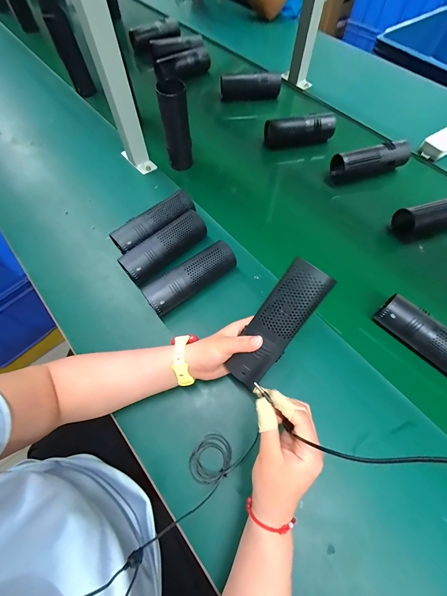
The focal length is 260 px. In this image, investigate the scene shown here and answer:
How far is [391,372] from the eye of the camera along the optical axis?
0.72 metres

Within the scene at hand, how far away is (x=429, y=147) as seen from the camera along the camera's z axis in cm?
62.2

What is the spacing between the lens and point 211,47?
3.091ft

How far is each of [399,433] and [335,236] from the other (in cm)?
57.1

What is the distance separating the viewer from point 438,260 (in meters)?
0.68

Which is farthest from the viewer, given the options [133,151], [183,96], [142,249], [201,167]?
[201,167]

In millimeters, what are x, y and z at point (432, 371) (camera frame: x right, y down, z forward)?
(533, 189, 660)

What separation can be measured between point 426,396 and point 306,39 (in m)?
0.98

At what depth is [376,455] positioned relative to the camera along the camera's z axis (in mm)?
357

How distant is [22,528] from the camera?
0.20m

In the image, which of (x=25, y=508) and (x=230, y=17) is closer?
(x=25, y=508)

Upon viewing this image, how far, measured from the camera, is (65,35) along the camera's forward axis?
654 millimetres

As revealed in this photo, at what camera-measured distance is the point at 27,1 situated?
0.95 metres

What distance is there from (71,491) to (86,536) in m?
0.04

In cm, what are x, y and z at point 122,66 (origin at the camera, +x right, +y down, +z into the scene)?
(-17.3, -39.4, 44.0)

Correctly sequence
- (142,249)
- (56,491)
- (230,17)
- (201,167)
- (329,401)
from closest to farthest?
(56,491) → (329,401) → (142,249) → (201,167) → (230,17)

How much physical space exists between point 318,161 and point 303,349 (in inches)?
21.79

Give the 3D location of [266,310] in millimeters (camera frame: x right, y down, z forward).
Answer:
(51, 15, 307)

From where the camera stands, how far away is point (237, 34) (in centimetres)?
114.7

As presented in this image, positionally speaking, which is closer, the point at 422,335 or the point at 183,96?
the point at 422,335

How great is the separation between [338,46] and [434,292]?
29.01 inches

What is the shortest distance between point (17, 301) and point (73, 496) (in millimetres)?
907

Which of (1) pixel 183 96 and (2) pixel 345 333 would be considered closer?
(1) pixel 183 96
